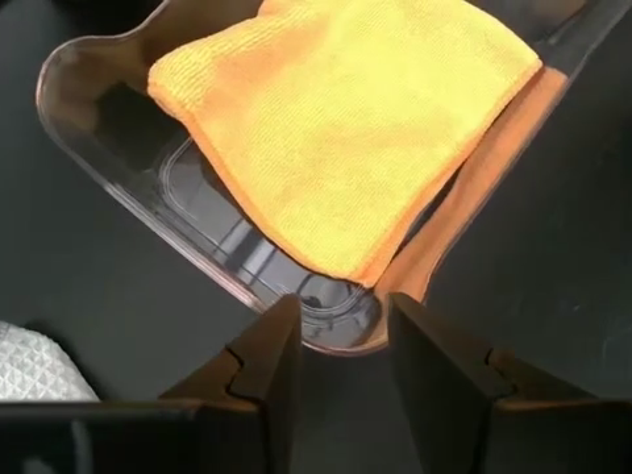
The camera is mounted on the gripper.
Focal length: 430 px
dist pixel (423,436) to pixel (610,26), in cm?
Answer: I get 34.6 cm.
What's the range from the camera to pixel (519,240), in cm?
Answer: Maybe 27.0 cm.
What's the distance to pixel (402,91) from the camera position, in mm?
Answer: 258 mm.
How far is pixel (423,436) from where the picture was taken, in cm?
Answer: I'd say 8.4 cm.
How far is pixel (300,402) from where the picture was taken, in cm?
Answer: About 24.2 cm from the camera.
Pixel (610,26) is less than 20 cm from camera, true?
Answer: no
